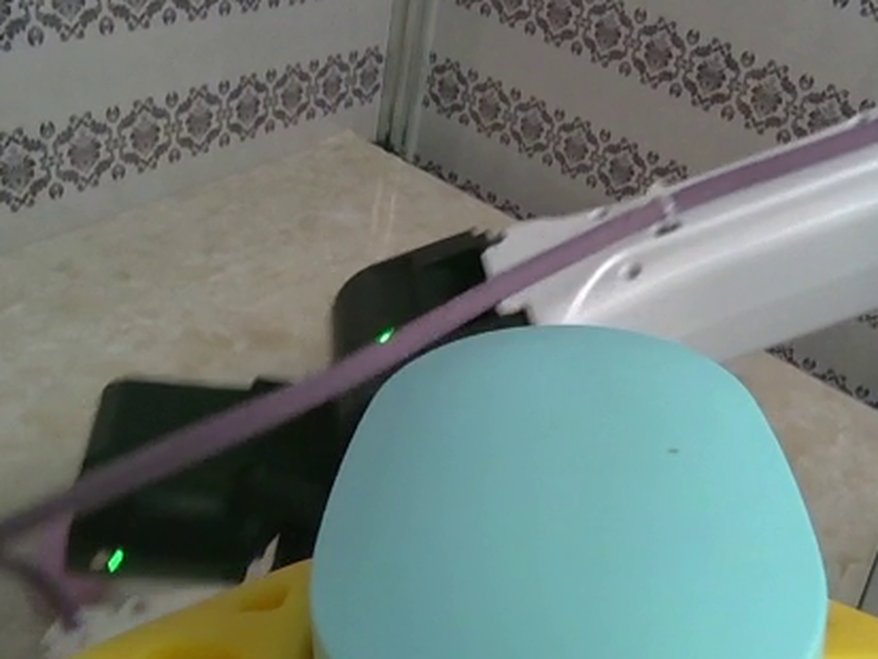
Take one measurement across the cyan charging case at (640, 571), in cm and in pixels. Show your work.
Physical span ~ 3.9 cm
Edges: (313, 571), (821, 571)
Apparent span = 821 - 313 = 508 px
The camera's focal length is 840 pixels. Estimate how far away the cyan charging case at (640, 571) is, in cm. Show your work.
Depth = focal length * physical span / apparent span = 840 * 3.9 / 508 = 6.4 cm
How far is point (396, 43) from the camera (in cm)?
97.9
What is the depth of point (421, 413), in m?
0.077
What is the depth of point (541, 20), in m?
0.894
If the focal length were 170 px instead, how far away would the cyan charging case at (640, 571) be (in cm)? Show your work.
Depth = focal length * physical span / apparent span = 170 * 3.9 / 508 = 1.3 cm
